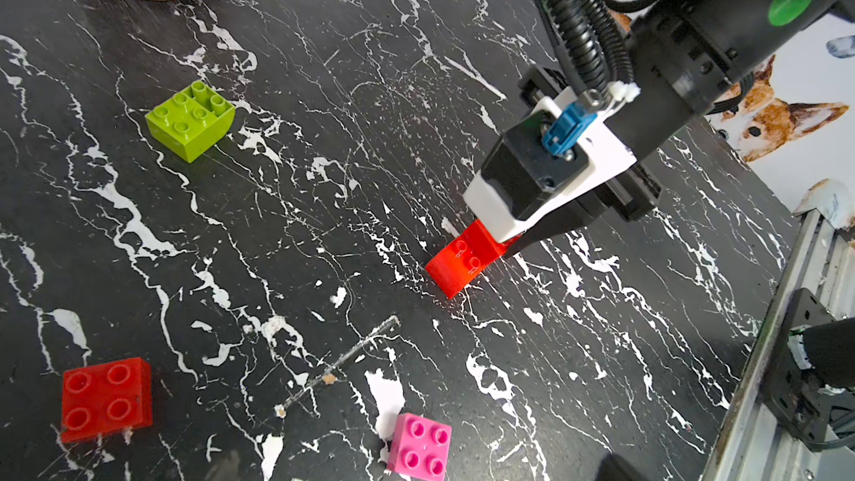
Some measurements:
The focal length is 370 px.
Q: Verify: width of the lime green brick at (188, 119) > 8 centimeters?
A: No
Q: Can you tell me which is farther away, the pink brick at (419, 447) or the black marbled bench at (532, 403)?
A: The black marbled bench
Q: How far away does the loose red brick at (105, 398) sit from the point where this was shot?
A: 18.4 centimeters
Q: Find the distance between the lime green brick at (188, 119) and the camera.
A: 25.4 centimeters
